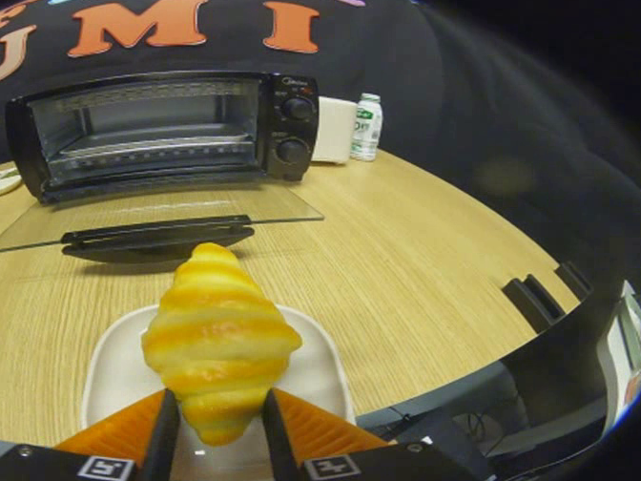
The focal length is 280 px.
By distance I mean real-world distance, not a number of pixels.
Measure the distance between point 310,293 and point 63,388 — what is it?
0.633ft

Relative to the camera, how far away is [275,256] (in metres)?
0.235

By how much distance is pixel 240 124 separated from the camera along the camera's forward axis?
355 mm

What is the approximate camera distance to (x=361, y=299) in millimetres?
230

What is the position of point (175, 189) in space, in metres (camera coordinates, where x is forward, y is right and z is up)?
(0.286, -0.169, 0.066)

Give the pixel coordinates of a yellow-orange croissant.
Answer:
(220, 338)

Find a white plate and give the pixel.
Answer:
[113, 381]

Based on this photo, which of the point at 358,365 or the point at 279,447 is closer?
the point at 279,447

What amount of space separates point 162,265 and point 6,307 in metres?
0.147

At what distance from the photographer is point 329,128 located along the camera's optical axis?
0.429 m

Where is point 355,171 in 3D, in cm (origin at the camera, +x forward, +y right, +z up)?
(52.6, 9.3, 14.5)

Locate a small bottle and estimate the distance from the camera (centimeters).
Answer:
(365, 127), 52.3 centimeters

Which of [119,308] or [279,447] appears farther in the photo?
[119,308]

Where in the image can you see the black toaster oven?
(165, 133)

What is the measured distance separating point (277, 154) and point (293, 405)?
11.52 inches

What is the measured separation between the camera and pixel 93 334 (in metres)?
0.116

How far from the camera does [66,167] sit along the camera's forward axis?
0.667 feet

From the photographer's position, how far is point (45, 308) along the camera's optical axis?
10.7 cm

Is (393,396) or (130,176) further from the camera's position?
(130,176)

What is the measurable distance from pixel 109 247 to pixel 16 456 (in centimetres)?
17.0

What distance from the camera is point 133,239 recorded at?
6.38 inches
